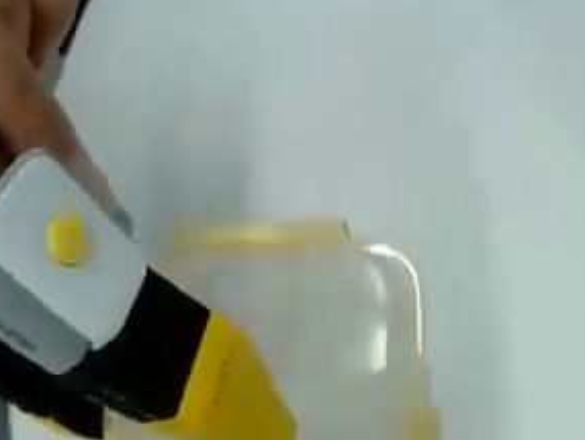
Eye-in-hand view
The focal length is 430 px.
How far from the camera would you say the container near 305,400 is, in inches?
About 7.5 in.
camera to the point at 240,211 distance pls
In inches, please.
About 9.3 in.
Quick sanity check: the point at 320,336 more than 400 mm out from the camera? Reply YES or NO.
NO.
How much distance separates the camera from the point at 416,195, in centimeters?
About 21.3 cm.
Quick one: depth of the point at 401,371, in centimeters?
About 18.3 cm.
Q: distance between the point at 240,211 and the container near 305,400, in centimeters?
About 10.5 cm.
